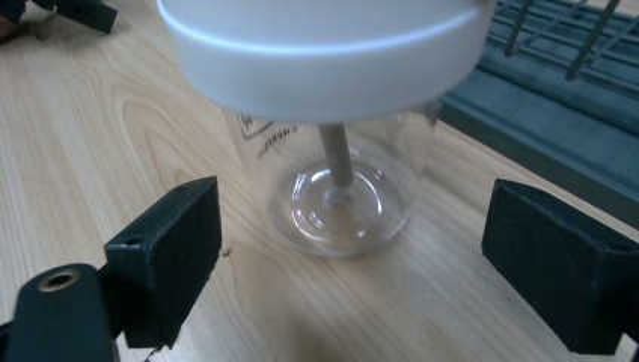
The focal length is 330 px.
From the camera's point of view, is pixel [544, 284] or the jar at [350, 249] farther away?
jar at [350, 249]
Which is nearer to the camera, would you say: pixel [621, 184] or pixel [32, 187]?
pixel [621, 184]
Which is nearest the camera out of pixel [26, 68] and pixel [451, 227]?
pixel [451, 227]
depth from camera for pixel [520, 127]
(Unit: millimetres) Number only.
160
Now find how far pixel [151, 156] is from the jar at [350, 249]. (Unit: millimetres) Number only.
131
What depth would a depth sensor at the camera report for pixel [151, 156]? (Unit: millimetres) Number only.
192
